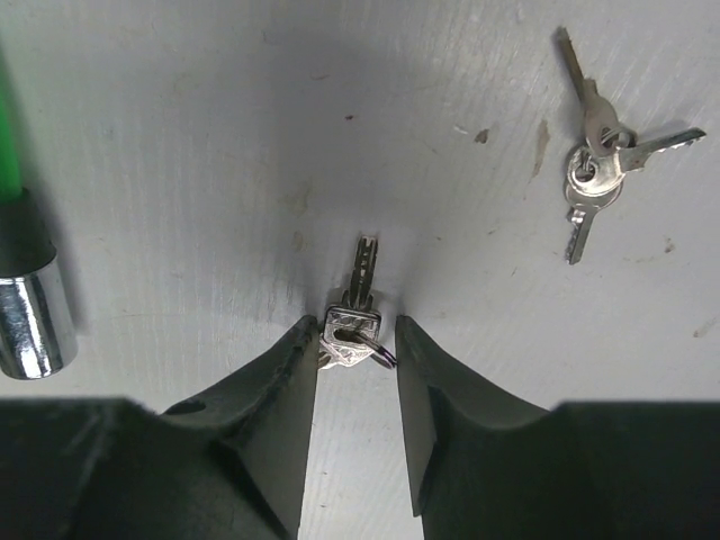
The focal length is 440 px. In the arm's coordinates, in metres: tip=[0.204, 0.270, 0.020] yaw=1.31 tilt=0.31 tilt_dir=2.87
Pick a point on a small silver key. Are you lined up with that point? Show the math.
Small silver key: pixel (349, 317)
Going straight down, the gripper lands at: (357, 325)
Offset right in the image: about -0.003 m
Offset up in the image: about 0.003 m
Image right, in the arm's axes = (cos(yaw), sin(yaw)) = (cos(1.31), sin(1.31)) = (0.258, 0.966)
Image up, in the arm's axes = (-sin(yaw), cos(yaw)) = (-0.966, 0.258)
Move = offset right * image right + offset up * image up = -0.003 * (0.258, 0.966) + 0.003 * (-0.966, 0.258) = (-0.004, -0.002) m
New position = tip + move = (0.204, 0.270) + (-0.004, -0.002) = (0.200, 0.268) m
Distance to move = sqrt((-0.004)^2 + (-0.002)^2) = 0.004 m
Lined up (within 0.02 m)? 0.004 < 0.02, so yes
